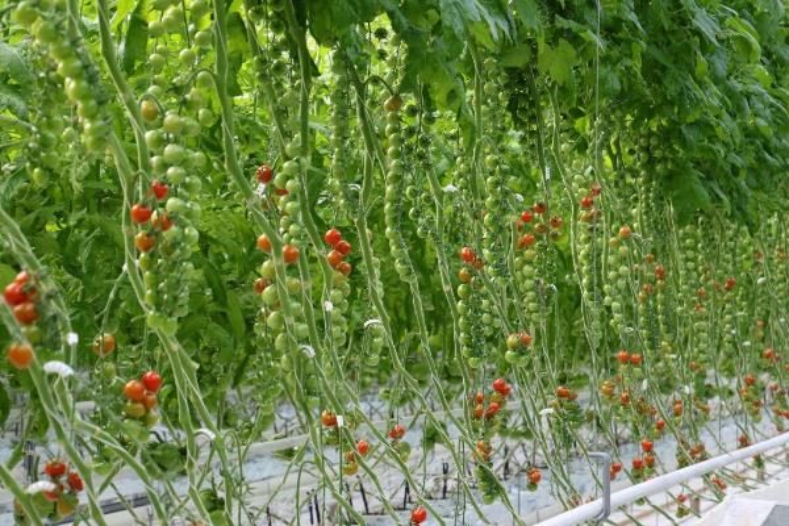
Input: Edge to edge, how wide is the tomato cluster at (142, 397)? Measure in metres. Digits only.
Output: 0.05
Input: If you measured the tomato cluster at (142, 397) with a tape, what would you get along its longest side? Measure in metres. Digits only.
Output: 0.07
